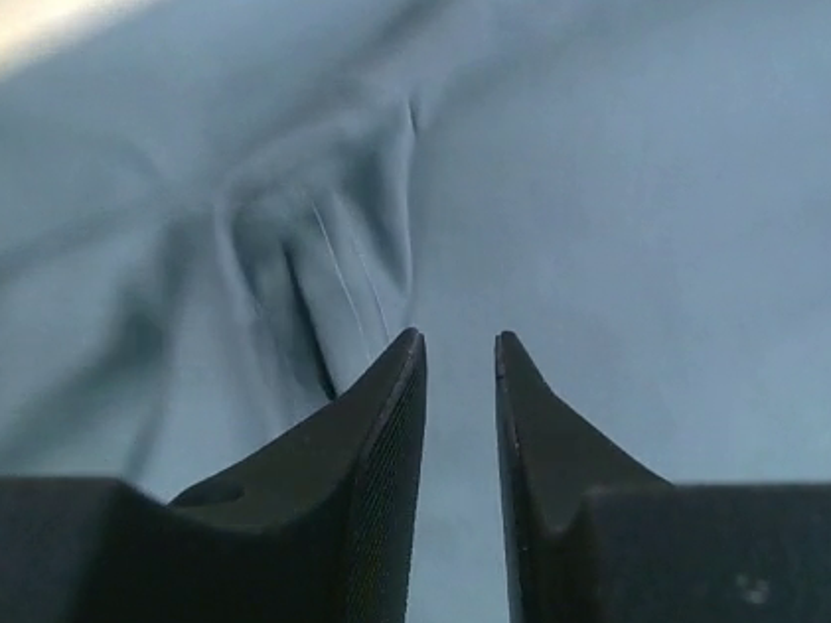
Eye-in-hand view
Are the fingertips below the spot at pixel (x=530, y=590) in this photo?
no
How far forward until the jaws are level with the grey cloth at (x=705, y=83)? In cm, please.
9.3 centimetres
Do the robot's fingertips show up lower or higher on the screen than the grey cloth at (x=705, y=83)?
lower
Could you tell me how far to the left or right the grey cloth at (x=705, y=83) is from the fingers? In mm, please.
67 millimetres to the right
